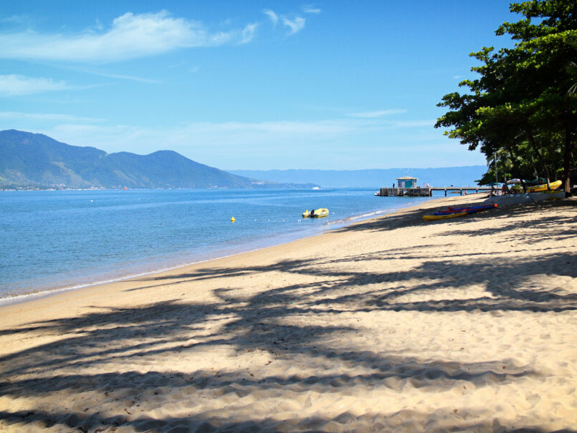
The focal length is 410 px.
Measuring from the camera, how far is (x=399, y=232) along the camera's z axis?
21017mm

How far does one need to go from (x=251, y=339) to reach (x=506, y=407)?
370 centimetres

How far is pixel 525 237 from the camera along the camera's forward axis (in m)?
12.7

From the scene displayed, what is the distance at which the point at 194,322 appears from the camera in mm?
7792

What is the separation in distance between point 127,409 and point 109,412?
173mm

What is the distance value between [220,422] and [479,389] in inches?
98.3

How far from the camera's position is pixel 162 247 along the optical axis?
25461 mm

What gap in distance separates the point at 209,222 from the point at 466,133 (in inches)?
1118

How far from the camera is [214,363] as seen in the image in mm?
5386

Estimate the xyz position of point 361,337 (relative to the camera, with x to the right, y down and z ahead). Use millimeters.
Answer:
(1065, 1763, 5915)

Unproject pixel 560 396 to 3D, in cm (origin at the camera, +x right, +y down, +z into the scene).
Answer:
(247, 164, 364)

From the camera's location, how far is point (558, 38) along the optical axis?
724 inches

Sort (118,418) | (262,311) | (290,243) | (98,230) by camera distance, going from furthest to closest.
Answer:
(98,230), (290,243), (262,311), (118,418)

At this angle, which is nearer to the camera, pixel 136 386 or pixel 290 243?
pixel 136 386

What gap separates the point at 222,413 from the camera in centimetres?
396

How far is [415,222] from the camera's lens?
26.8m

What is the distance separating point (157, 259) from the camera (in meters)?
21.1

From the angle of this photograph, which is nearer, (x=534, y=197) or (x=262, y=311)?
(x=262, y=311)

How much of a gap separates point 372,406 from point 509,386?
139 centimetres

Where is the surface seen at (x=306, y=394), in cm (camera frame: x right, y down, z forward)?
(19, 184, 420)

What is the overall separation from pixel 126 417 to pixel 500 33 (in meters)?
26.7

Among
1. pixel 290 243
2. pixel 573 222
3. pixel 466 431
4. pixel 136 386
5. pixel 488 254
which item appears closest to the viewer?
pixel 466 431
